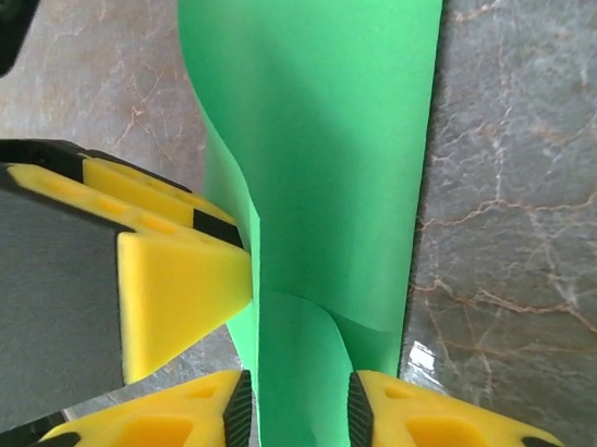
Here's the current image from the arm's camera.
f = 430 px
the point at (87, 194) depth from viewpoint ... 10.3 cm
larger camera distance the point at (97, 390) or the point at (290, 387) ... the point at (290, 387)
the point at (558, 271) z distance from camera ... 7.7 cm
